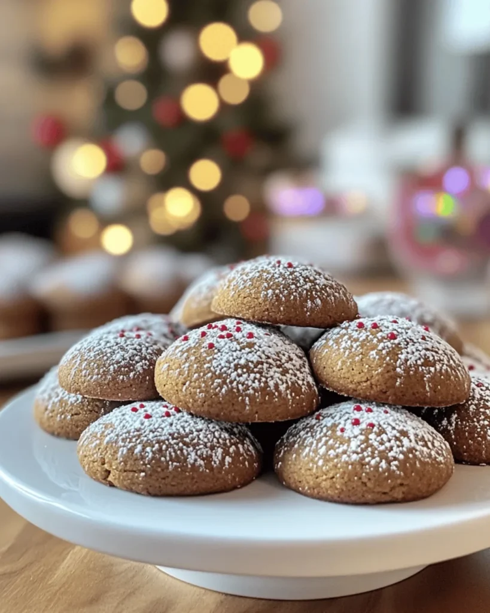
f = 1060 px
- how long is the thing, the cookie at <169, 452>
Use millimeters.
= 64
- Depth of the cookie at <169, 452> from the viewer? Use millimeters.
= 370
